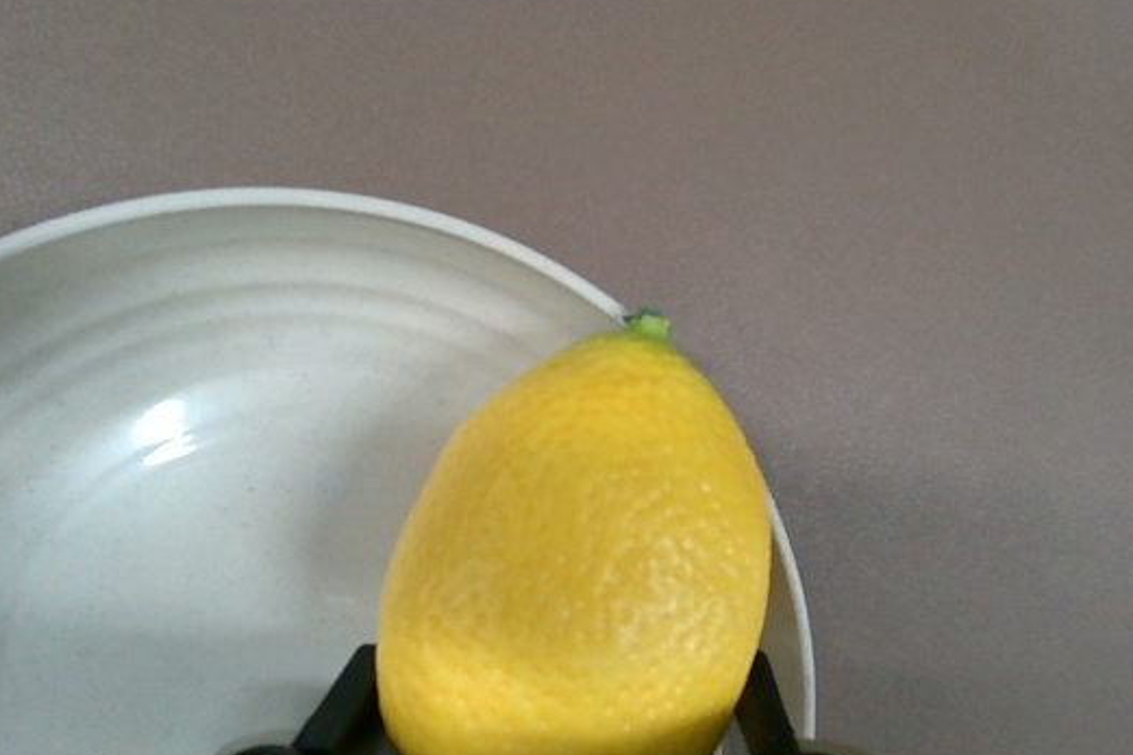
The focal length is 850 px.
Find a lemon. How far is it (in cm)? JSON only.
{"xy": [573, 579], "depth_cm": 11.8}
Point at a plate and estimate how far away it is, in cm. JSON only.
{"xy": [131, 514], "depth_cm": 14.8}
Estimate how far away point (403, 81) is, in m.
0.17
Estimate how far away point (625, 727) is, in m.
0.12
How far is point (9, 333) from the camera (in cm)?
13.7
